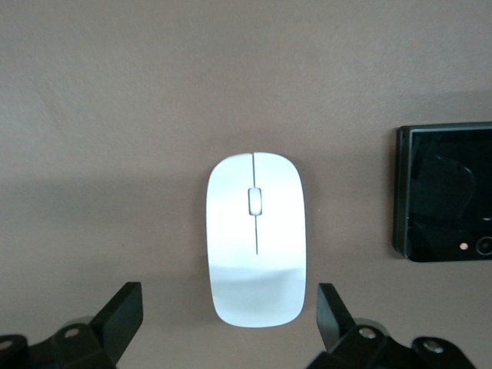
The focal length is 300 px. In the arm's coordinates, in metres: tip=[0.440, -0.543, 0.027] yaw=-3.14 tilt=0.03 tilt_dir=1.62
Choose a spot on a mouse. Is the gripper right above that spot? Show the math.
Mouse: pixel (255, 195)
Where the gripper would land: (230, 292)
Error right in the image ~ 0.015 m
Error up in the image ~ 0.058 m
Image right, in the arm's axes = (cos(yaw), sin(yaw)) = (cos(-3.14), sin(-3.14)) = (-1.000, -0.002)
Image up, in the arm's axes = (-sin(yaw), cos(yaw)) = (0.002, -1.000)
Move = error right * image right + error up * image up = 0.015 * (-1.000, -0.002) + 0.058 * (0.002, -1.000) = (-0.015, -0.058) m
Goal = tip + move = (0.440, -0.543) + (-0.015, -0.058) = (0.425, -0.601) m
Distance to move = sqrt((-0.015)**2 + (-0.058)**2) = 0.060 m
Lined up (within 0.02 m)? 0.060 >= 0.02, so no
